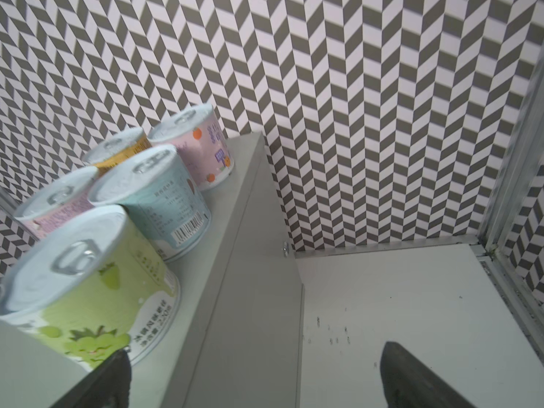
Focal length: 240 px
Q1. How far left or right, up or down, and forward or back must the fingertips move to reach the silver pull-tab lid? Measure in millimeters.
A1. 100 mm left, 12 mm up and 46 mm forward

